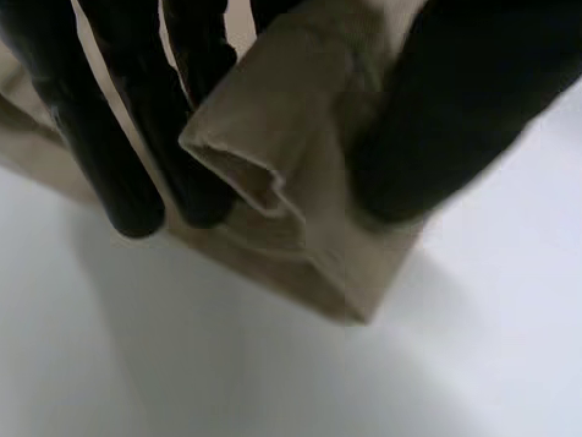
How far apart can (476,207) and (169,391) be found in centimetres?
15.8

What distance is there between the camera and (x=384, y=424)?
179 mm

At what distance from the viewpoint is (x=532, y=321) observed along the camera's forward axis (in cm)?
20.4

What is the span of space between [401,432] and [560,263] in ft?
0.35

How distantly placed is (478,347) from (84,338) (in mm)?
157

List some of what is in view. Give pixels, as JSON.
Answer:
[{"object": "tan hem", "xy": [280, 145]}]

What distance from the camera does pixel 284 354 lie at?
187 mm

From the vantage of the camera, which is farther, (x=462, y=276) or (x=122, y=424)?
(x=462, y=276)

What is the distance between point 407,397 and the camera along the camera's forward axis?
185 mm

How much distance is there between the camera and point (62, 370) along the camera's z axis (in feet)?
0.58

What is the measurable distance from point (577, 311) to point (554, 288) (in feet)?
0.04

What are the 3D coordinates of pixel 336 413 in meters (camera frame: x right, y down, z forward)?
(0.017, 0.073, 0.179)

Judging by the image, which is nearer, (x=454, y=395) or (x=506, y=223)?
(x=454, y=395)

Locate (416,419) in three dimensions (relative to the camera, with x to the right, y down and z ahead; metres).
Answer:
(0.047, 0.076, 0.181)

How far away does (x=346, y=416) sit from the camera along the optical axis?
0.587 feet

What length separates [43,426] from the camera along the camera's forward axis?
0.547 feet

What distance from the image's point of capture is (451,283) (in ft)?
0.69
